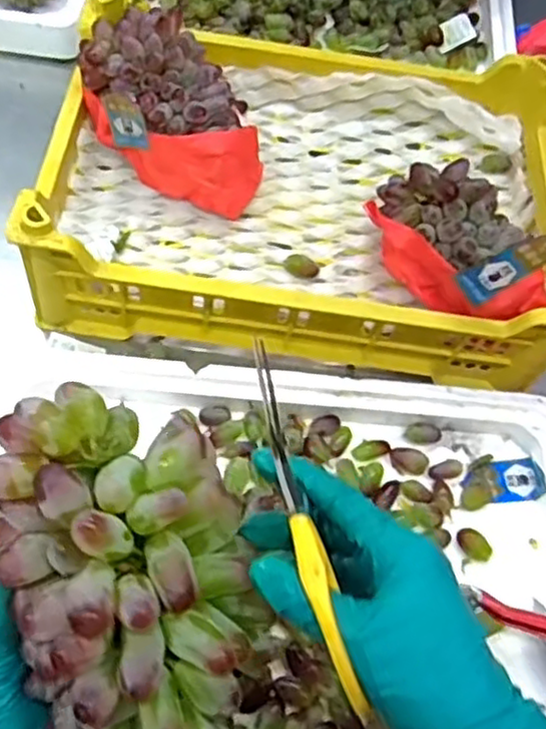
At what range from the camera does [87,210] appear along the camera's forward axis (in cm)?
63.3

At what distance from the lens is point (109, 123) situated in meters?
0.60

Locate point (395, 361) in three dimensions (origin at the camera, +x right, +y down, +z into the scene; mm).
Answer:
(111, -4, 651)

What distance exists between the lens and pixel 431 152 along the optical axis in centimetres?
75.1

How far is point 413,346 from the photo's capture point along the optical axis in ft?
2.06

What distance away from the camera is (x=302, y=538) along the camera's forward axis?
0.928 ft

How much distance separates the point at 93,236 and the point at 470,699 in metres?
0.48

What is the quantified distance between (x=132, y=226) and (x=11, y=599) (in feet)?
1.38

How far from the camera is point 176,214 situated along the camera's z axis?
65.5 centimetres

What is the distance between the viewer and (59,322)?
0.63m

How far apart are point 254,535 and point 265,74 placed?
0.54 m

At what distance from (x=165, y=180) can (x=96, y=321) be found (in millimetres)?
144

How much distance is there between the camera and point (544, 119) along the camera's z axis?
70.7 cm

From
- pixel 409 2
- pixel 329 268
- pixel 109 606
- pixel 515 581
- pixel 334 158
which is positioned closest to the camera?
pixel 109 606

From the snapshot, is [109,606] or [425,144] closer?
[109,606]

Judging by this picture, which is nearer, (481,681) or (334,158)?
(481,681)

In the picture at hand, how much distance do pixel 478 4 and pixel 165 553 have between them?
922 millimetres

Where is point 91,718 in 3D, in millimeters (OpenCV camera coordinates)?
(-66, 127, 261)

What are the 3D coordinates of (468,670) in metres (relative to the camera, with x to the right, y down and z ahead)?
(0.070, 0.110, 0.270)

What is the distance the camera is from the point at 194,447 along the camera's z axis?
0.964ft

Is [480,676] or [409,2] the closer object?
[480,676]

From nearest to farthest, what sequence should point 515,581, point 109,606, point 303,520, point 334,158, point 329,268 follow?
1. point 109,606
2. point 303,520
3. point 515,581
4. point 329,268
5. point 334,158

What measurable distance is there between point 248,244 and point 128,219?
0.12 meters
